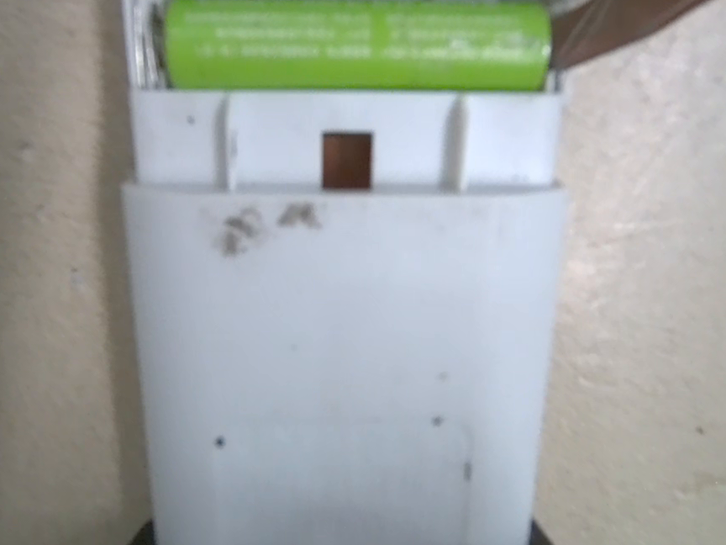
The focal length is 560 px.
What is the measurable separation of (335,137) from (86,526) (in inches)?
2.87

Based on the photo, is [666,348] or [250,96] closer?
[250,96]

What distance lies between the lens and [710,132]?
0.254ft

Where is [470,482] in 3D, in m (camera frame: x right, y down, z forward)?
(0.013, 0.023, 0.071)

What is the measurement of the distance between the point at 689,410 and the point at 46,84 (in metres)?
0.10

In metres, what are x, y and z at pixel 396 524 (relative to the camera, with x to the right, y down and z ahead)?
(0.004, 0.028, 0.072)

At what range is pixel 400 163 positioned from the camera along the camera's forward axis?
0.199 ft

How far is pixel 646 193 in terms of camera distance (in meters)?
0.08

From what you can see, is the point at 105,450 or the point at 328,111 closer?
the point at 328,111

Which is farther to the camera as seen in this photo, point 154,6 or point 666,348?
point 666,348

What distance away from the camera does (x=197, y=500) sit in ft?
0.23

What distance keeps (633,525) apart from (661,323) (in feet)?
0.11

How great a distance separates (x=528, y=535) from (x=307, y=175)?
61 mm

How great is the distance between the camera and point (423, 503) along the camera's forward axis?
71 millimetres

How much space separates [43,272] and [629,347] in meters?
0.09

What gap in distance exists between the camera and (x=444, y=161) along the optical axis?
0.06 metres

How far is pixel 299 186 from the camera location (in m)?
0.06

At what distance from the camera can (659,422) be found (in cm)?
9.3

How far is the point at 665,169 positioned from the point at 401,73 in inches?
1.71

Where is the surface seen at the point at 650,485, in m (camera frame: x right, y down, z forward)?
(0.047, 0.032, 0.098)

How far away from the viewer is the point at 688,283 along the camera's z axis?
8.5cm
